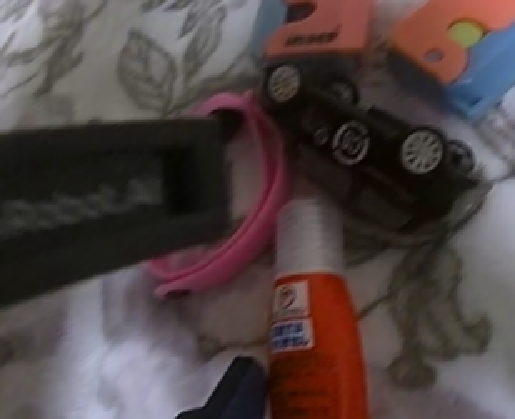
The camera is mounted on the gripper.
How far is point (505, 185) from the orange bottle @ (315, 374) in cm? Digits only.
7.6
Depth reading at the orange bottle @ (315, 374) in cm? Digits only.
10.9
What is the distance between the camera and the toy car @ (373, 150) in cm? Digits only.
11.3
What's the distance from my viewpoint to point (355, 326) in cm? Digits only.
11.9
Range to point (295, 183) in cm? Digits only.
14.4
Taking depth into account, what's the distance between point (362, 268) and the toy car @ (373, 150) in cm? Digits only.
3.7
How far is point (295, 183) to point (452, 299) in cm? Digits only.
5.7
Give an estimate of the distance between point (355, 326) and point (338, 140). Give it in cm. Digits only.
4.8
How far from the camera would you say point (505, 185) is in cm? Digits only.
12.6
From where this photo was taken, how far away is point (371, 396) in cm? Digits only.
12.0
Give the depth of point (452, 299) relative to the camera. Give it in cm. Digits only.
12.1
